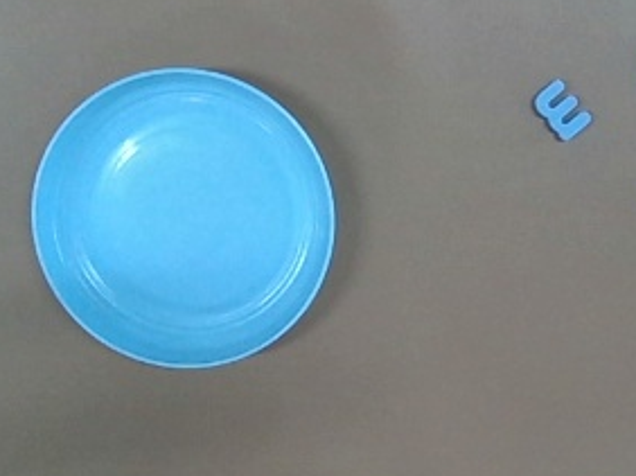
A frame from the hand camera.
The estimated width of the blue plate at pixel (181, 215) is 20 centimeters.
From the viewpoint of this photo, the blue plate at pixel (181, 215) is 59 centimeters away.
